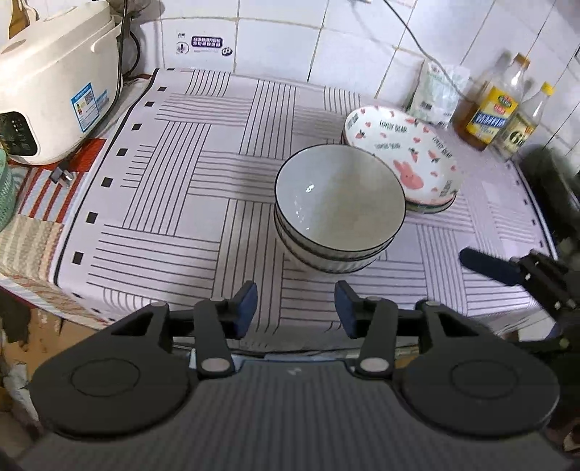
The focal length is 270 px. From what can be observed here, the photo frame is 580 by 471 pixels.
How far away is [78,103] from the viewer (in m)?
0.26

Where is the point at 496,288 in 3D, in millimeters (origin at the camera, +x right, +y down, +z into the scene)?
(315, 100, 322)

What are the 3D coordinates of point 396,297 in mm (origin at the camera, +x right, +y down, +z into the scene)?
(121, 86, 293)

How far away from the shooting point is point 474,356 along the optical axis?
0.179 feet

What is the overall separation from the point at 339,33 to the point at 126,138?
40.4 cm

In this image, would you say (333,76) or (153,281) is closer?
(153,281)

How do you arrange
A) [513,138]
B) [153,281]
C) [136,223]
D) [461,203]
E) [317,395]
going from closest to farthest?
[317,395], [153,281], [136,223], [461,203], [513,138]

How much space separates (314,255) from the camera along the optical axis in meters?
0.22

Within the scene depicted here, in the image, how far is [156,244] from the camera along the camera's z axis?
277 millimetres

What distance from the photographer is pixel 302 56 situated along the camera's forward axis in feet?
1.45

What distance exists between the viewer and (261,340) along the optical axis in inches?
11.93

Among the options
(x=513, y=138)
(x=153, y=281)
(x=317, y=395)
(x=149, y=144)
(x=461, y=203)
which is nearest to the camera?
(x=317, y=395)

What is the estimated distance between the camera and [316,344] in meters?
0.31

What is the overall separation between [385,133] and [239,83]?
0.28 metres

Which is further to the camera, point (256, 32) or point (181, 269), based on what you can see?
point (256, 32)

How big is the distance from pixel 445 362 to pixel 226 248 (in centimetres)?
26.2

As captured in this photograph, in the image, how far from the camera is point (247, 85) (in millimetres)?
452

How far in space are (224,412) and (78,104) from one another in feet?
1.37

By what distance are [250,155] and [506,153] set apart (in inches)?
23.39

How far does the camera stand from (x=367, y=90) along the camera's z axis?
0.50 meters

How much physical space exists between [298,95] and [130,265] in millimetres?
394

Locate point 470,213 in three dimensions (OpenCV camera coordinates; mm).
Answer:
(302, -18, 388)

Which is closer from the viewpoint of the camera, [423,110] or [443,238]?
[443,238]
